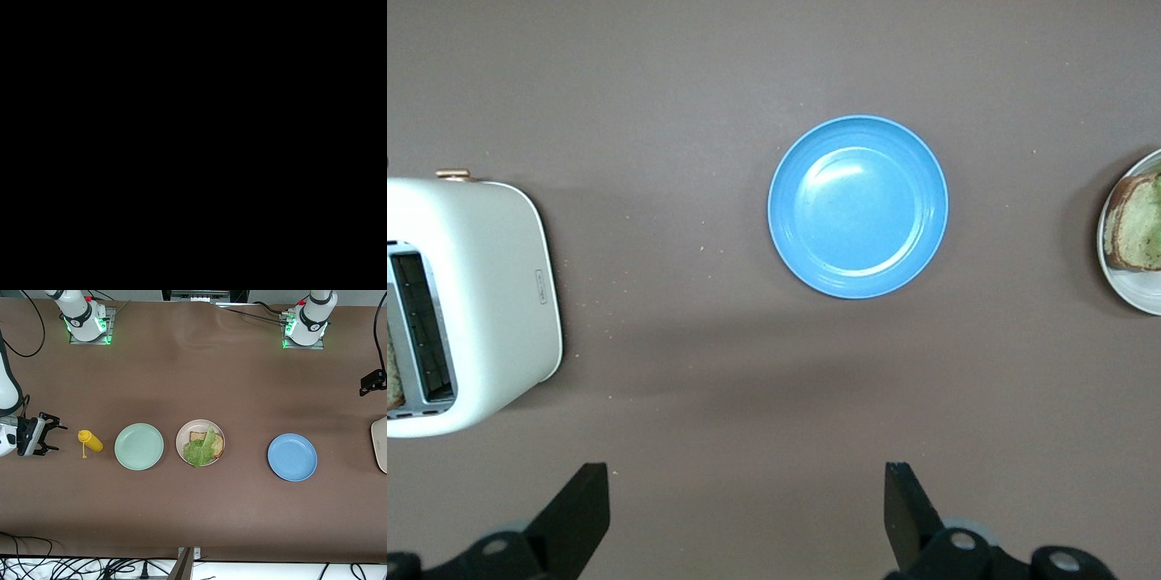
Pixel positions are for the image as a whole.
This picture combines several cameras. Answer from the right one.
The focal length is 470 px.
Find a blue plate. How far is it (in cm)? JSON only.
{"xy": [858, 205], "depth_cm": 52.6}
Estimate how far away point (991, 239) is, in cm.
54.4
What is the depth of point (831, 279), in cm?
53.6
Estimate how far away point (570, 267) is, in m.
0.539
